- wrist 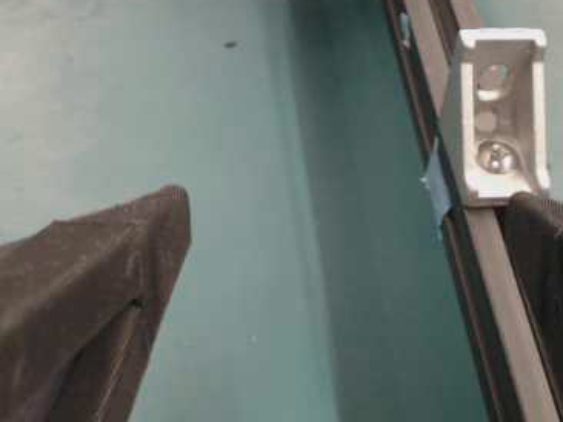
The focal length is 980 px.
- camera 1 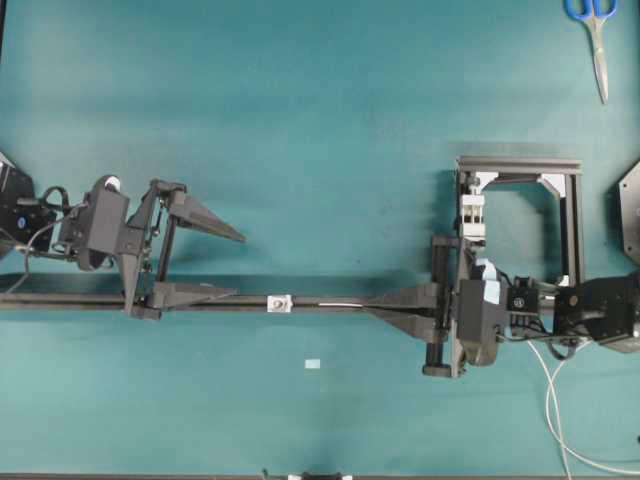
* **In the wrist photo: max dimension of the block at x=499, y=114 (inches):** 1.5
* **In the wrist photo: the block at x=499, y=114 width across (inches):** 0.9
